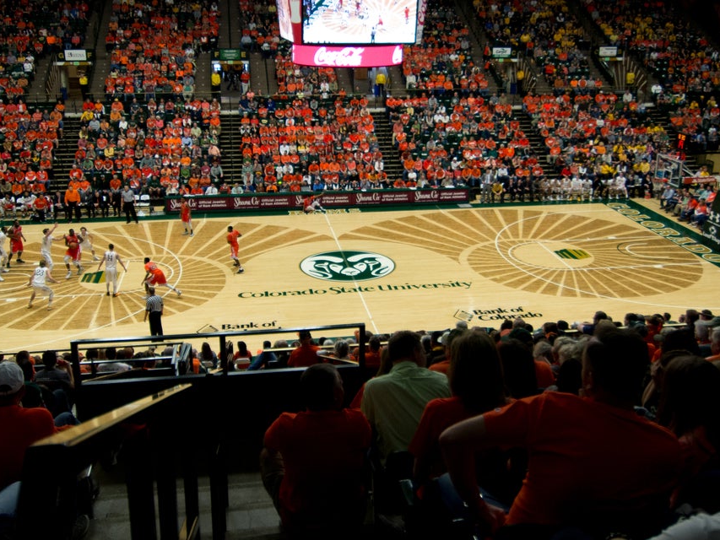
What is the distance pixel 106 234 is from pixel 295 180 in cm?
723

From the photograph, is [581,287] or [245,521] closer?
[245,521]

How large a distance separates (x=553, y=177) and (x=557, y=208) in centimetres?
318

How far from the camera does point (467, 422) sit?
9.81 ft

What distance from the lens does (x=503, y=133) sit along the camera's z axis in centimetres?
3247

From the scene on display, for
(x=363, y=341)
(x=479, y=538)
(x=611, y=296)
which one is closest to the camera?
(x=479, y=538)

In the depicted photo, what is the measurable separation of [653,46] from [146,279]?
3076 cm

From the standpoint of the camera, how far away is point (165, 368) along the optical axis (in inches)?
294

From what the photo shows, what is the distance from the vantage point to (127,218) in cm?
2603

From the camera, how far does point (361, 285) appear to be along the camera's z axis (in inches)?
766

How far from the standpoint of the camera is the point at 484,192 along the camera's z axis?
2964 centimetres

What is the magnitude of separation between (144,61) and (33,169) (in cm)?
923

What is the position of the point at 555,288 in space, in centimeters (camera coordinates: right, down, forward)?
(449, 43, 1919)

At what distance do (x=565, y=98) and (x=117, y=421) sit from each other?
113 ft

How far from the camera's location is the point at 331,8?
25750 millimetres

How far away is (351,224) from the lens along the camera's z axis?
26.0 m

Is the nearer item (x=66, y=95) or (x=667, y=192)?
(x=667, y=192)

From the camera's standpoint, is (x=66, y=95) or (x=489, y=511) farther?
(x=66, y=95)

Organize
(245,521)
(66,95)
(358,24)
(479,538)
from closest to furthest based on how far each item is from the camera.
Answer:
(479,538)
(245,521)
(358,24)
(66,95)

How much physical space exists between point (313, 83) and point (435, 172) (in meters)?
8.98

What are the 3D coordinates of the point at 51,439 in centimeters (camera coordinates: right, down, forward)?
(-86, 47, 234)

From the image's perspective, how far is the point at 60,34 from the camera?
3719 cm

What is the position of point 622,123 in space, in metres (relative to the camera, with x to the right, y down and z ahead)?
(10.50, -5.85, 33.50)
